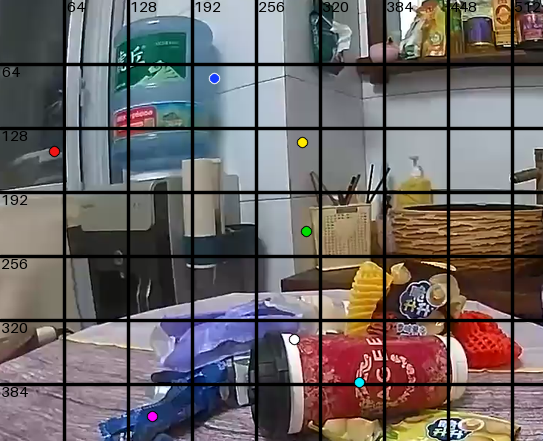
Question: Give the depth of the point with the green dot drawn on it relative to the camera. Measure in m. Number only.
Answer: 1.126

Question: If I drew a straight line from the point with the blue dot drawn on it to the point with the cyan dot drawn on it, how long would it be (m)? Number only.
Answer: 1.007

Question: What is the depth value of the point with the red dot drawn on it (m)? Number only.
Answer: 1.158

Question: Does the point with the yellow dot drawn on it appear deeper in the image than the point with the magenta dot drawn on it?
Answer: yes

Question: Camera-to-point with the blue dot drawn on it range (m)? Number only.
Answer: 1.169

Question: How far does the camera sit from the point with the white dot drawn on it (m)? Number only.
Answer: 0.346

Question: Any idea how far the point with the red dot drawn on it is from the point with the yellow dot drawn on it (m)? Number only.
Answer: 0.681

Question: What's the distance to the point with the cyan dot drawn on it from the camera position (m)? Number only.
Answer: 0.327

